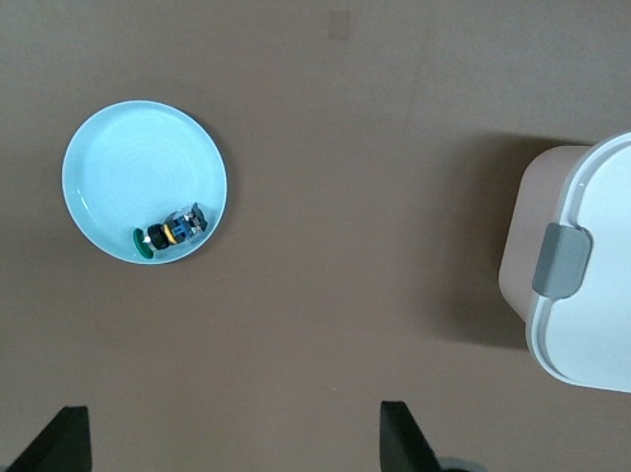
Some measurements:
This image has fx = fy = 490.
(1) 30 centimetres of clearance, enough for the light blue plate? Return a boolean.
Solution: True
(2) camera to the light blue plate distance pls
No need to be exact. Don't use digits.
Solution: Fifty-six centimetres.
